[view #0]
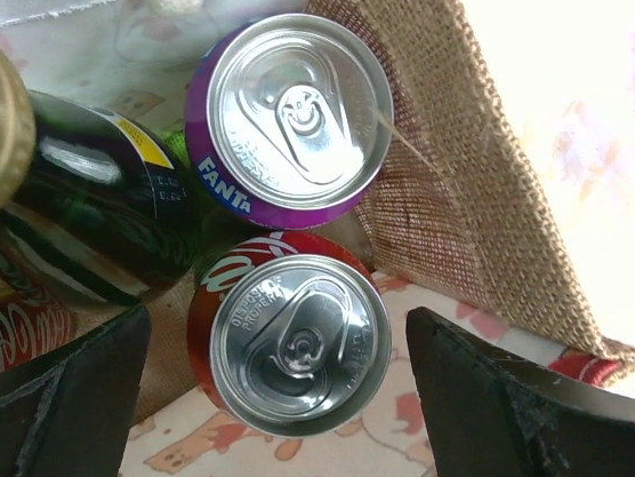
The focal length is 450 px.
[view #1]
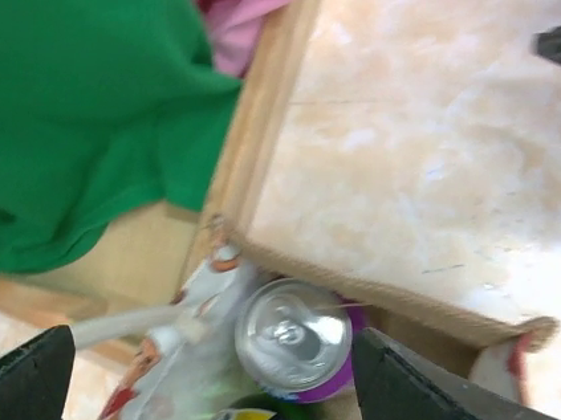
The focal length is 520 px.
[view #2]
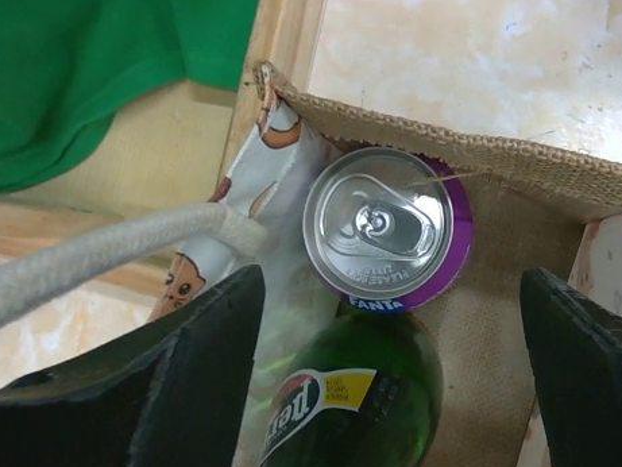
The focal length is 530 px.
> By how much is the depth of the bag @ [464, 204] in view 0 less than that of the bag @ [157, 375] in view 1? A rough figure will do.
12 cm.
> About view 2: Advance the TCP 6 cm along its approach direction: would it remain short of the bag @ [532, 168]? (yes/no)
No.
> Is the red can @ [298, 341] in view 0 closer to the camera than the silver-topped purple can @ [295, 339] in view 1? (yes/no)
Yes.
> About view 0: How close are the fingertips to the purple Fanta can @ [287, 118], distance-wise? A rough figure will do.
6 cm.
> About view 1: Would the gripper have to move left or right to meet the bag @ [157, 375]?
Left.
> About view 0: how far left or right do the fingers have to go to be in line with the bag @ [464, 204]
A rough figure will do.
Right: 5 cm.
